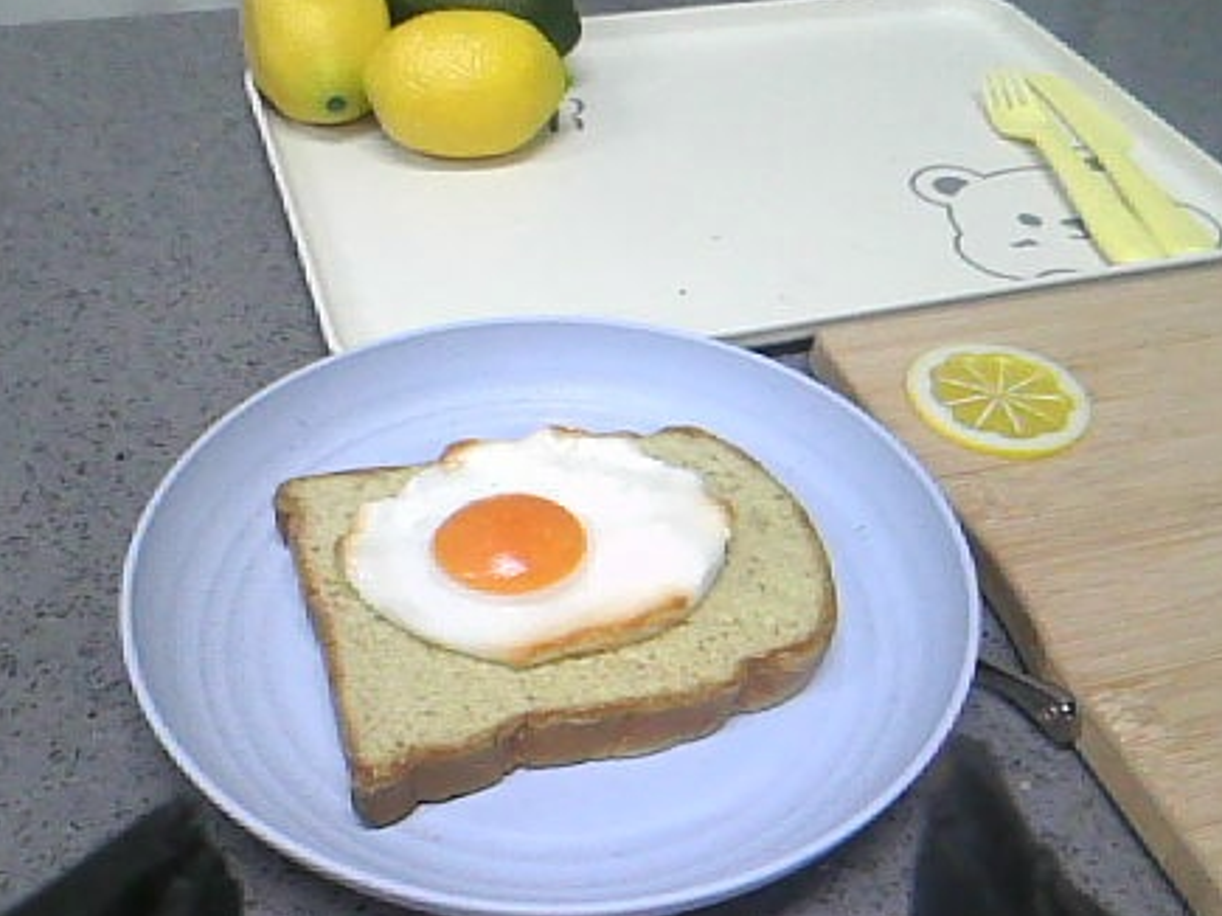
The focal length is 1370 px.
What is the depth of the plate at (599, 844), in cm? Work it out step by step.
Physical size ≈ 21.5 cm
Edge pixels: (122, 622), (976, 622)
Apparent size = 976 − 122 = 854 px
Distance = focal length × physical size / apparent size = 1370 × 21.5 / 854 = 34.5 cm
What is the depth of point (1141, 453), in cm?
44.5
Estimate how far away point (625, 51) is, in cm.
66.7
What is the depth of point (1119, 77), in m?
0.679
